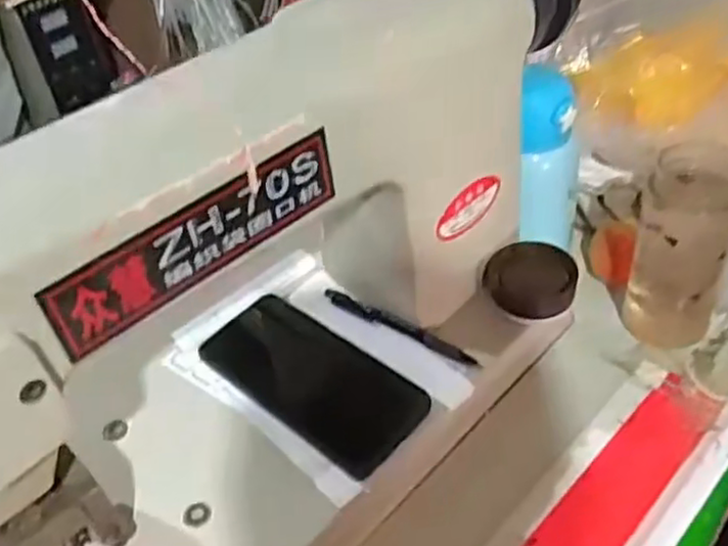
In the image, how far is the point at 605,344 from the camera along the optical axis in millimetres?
589

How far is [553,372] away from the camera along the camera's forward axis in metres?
0.573

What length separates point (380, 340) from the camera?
21.34 inches

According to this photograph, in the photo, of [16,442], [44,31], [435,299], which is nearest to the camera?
[16,442]

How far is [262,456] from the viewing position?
475 millimetres

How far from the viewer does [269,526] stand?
44.2cm

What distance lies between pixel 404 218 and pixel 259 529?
21.6 cm

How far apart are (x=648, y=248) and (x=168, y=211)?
0.376 meters

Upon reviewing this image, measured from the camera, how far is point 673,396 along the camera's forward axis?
0.541 metres

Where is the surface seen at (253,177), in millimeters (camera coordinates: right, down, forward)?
(-55, -48, 361)

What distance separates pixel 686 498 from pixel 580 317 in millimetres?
183

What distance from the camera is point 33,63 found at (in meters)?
1.512

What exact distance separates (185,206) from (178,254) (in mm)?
25

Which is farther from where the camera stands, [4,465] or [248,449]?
[248,449]

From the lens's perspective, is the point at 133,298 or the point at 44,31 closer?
the point at 133,298

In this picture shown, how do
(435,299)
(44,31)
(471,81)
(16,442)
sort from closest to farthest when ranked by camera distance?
1. (16,442)
2. (471,81)
3. (435,299)
4. (44,31)

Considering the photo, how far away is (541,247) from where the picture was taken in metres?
0.554

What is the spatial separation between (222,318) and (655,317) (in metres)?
0.353

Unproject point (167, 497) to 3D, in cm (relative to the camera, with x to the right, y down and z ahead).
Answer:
(-12.7, 14.5, 46.8)

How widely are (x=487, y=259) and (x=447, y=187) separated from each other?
0.311ft

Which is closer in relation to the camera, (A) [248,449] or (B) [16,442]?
(B) [16,442]

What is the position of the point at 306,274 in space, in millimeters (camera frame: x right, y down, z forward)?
(-47, 1, 588)

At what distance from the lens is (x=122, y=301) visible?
1.103ft
